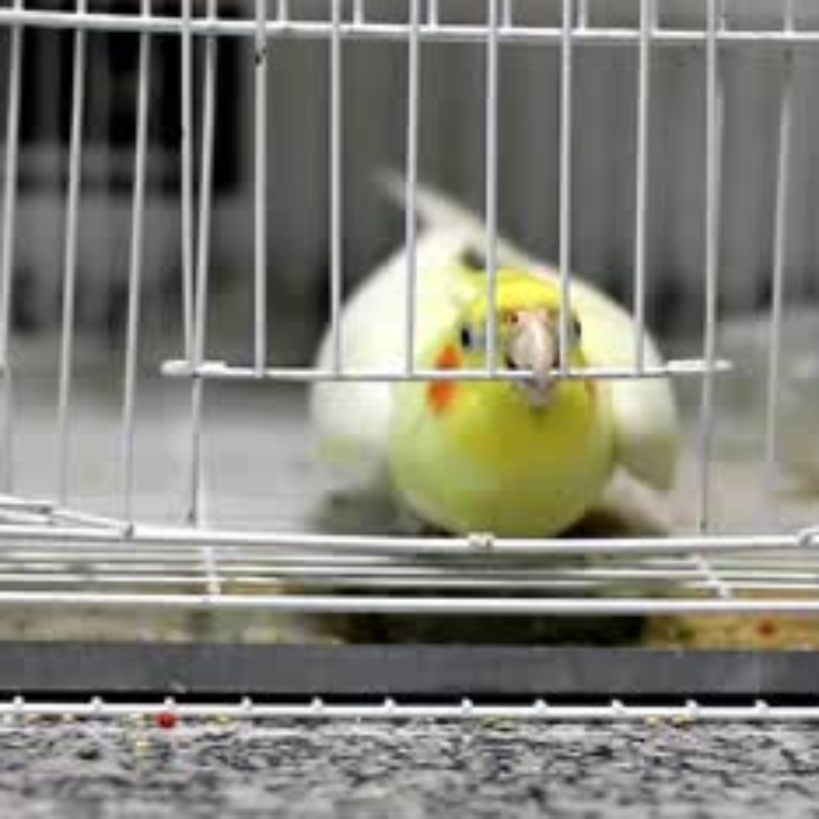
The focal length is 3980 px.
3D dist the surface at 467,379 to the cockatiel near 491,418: 0.014 metres
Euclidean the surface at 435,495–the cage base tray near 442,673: 0.048 metres
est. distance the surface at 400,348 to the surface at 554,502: 0.073 metres
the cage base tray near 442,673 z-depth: 0.859 metres
